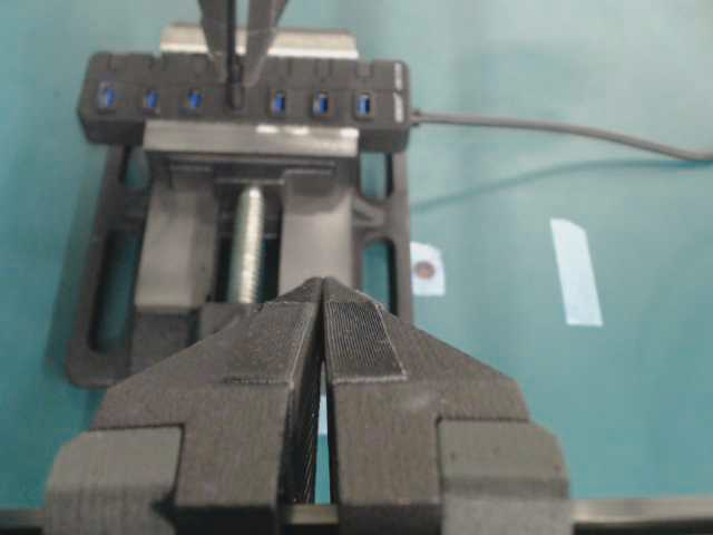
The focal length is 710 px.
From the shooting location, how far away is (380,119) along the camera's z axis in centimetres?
34.0

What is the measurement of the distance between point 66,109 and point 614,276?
315 millimetres

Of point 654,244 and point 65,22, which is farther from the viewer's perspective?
point 65,22

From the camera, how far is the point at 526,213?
384mm

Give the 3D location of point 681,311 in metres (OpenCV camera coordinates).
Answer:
(0.172, 0.025, 0.359)

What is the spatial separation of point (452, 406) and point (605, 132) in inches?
13.88

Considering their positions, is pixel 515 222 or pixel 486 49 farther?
pixel 486 49

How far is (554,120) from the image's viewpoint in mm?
418

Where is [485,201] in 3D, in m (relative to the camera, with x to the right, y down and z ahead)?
(0.077, -0.034, 0.386)

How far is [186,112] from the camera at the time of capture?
0.34 metres

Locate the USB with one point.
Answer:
(235, 85)

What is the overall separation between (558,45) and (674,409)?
0.24 meters

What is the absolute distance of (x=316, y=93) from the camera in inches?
13.63

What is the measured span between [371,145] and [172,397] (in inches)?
10.92

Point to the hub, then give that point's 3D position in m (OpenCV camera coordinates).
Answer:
(168, 122), at (-0.083, -0.067, 0.334)

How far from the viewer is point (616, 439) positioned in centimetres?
32.5

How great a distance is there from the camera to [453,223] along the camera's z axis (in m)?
0.38

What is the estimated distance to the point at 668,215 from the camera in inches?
15.28
